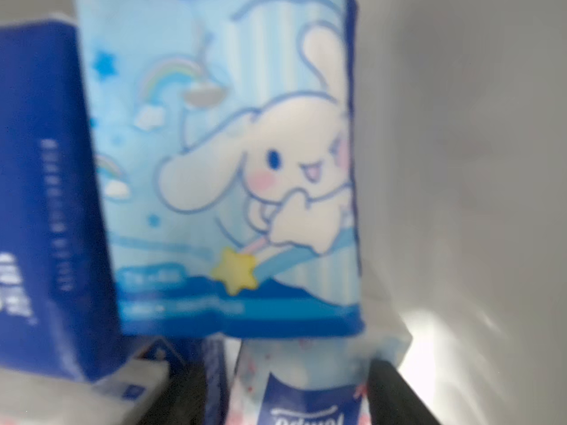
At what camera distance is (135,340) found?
0.077 m

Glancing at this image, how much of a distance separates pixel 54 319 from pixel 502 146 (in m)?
0.138

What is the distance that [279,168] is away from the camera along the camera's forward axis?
0.173ft

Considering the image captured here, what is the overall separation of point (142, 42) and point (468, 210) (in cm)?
11.0

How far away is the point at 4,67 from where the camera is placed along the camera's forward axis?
58mm

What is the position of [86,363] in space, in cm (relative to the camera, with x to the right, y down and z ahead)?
(-4.4, 3.1, 6.8)

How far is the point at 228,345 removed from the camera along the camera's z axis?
12.4cm

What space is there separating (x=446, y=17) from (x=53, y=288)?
133 millimetres

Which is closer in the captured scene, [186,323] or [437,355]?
[186,323]

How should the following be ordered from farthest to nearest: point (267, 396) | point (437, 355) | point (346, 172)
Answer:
point (437, 355) > point (267, 396) > point (346, 172)

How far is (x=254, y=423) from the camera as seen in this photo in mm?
89

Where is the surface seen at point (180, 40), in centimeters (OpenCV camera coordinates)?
(-1.7, -2.7, 5.0)

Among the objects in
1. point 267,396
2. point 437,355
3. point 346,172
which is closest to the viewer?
point 346,172

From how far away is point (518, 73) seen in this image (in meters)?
0.099

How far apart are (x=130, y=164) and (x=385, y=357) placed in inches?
3.23

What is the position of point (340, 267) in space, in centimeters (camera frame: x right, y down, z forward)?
(1.1, 1.0, 5.7)

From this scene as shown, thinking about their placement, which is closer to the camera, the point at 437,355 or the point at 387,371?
the point at 387,371

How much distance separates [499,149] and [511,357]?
0.074 meters

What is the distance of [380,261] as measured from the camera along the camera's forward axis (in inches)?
4.46

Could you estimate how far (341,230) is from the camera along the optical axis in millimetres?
55

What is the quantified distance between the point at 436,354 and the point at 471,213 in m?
0.052

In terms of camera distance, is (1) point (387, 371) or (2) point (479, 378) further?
(2) point (479, 378)

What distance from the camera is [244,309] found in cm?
6.0
